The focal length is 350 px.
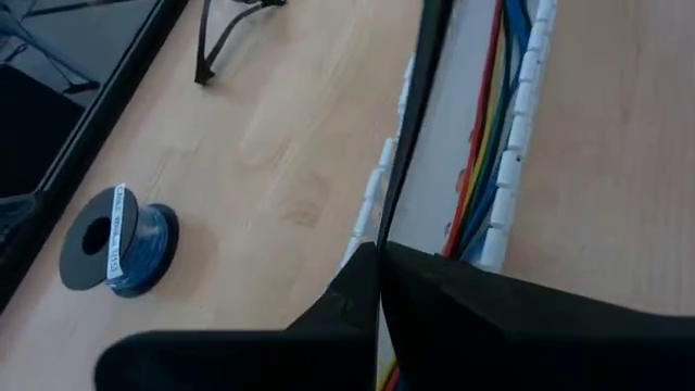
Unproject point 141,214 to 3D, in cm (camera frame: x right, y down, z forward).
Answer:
(-13.4, 1.0, 22.5)

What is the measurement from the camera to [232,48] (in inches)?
11.77

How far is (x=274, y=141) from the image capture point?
231 millimetres

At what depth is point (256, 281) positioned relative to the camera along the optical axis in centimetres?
18.8

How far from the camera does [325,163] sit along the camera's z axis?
8.13 inches

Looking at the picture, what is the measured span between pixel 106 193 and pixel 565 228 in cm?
26.3

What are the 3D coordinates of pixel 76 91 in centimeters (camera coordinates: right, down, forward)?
(-174.7, -68.3, 222.3)

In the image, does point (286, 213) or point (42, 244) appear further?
point (42, 244)

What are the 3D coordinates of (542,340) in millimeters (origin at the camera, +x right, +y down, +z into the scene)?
(21, 16, 39)

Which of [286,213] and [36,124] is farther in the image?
[36,124]

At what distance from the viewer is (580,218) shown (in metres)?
0.139

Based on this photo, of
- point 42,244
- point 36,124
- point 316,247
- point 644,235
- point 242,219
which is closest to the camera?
point 644,235

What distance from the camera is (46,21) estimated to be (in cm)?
290.2

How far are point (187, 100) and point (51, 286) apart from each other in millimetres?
179

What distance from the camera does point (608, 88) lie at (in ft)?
0.517

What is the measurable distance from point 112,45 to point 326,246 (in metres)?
2.870

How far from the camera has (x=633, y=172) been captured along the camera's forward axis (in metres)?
0.139

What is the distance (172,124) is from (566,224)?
0.940ft

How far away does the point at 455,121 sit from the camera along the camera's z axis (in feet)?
0.586

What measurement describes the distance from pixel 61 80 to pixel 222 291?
288.2cm

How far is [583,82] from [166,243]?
9.96 inches

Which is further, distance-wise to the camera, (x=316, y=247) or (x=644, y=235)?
(x=316, y=247)

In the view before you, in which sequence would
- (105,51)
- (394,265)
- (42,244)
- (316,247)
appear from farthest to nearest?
(105,51) → (42,244) → (316,247) → (394,265)
